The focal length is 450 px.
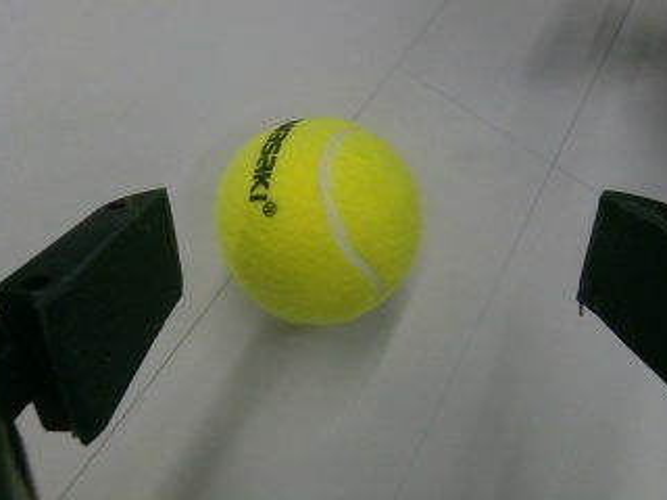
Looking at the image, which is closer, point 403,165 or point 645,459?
point 403,165

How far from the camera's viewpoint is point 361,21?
0.23 metres

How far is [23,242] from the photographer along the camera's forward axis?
0.17 metres

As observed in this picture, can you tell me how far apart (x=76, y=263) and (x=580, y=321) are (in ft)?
0.64

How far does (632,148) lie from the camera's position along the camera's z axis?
0.23 m

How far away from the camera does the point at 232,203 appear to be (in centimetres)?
12.9

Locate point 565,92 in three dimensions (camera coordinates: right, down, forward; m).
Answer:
(0.128, -0.087, 0.242)

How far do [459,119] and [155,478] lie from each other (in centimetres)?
19.8

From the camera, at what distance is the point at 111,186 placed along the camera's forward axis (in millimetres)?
179

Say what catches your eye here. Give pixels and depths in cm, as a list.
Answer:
- tennis ball (319, 219): 12.0 cm

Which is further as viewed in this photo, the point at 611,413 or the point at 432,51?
the point at 432,51

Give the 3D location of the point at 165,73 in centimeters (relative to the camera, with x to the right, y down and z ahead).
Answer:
(-7.4, -7.8, 20.3)

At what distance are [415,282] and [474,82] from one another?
0.389ft

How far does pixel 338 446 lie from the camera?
15.8 cm

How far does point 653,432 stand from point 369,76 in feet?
0.66

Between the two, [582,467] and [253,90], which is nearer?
[582,467]

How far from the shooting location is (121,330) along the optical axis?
0.249 feet

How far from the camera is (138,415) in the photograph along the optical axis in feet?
0.50
